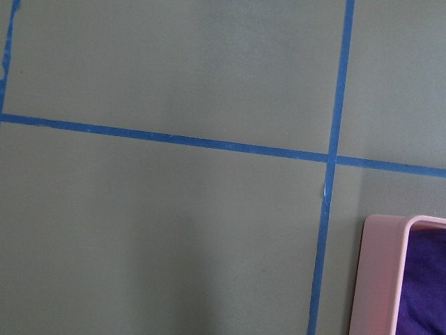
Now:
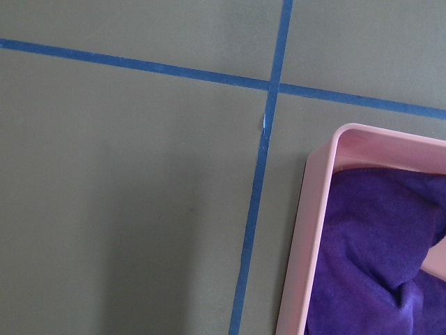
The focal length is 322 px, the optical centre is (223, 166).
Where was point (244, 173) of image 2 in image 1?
[309, 237]
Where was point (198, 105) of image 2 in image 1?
[266, 177]
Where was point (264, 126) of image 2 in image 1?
[325, 194]
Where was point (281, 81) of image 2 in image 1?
[338, 154]
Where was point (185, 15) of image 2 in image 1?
[251, 99]
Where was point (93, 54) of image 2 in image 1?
[171, 135]
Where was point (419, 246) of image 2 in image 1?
out of view
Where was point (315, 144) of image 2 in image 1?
[370, 208]
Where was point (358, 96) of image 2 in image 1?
[407, 165]
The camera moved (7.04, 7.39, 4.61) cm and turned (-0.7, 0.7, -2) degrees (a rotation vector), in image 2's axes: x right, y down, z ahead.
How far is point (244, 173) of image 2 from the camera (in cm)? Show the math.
In image 1: (309, 237)
Lens distortion: small
Corrected for the turn = (309, 237) rotated by (0.7, -0.7, 2) degrees = (302, 236)
Shift in y = 236 − 173 = 63 px
Pixels from centre = 236 − 166 = 70 px
Depth = (focal length × move down − pixels from centre × move ahead) ÷ shift = (322 × 7.39 − 70 × 4.61) ÷ 63 = (2379.58 − 322.7) ÷ 63 = 2056.88 ÷ 63 = 32.6 cm
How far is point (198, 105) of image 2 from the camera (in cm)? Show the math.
In image 1: (266, 177)
Lens distortion: small
Corrected for the turn = (266, 177) rotated by (0.7, -0.7, 2) degrees = (262, 174)
Shift in y = 174 − 105 = 69 px
Pixels from centre = 174 − 166 = 8 px
Depth = (focal length × move down − pixels from centre × move ahead) ÷ shift = (322 × 7.39 − 8 × 4.61) ÷ 69 = (2379.58 − 36.88) ÷ 69 = 2342.7 ÷ 69 = 34.0 cm
